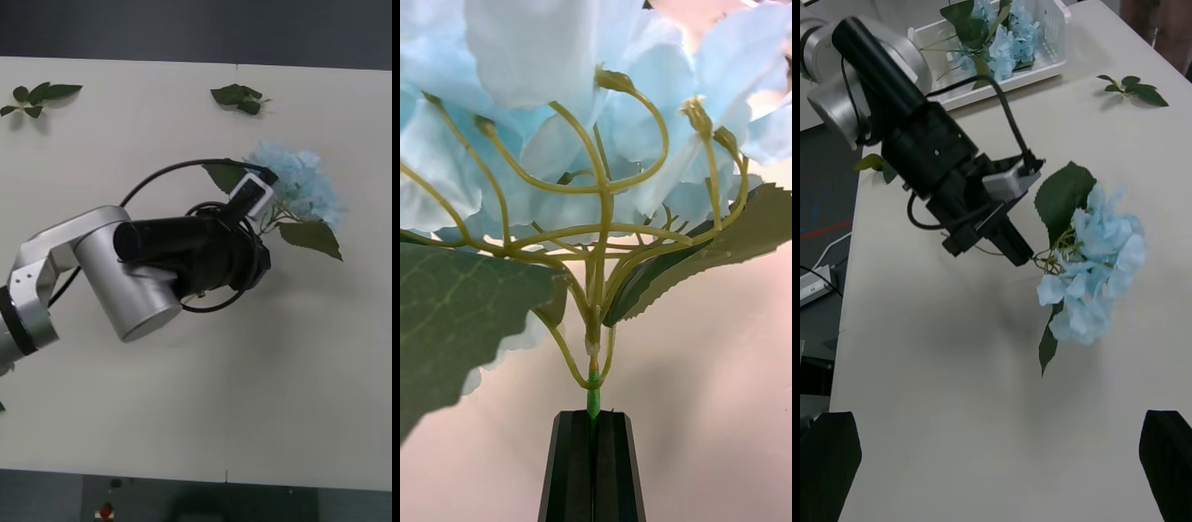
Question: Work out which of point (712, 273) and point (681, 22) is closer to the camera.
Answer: Point (712, 273) is nearer the lens.

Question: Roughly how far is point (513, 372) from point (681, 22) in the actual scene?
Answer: Close to 44.1cm.

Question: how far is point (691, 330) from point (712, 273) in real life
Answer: Best guess: 5.0cm.

